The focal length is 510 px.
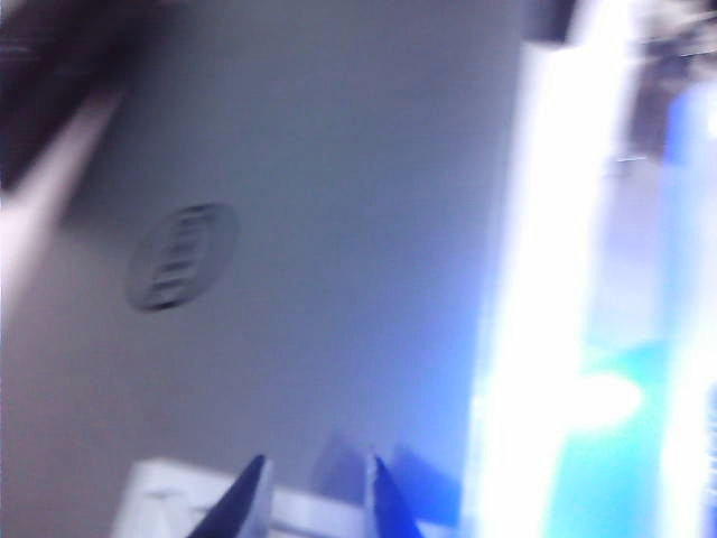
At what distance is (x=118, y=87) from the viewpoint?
0.26 m

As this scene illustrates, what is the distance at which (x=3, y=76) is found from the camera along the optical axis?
23.8 cm

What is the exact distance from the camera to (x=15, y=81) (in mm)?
243

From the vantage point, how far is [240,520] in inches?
3.10
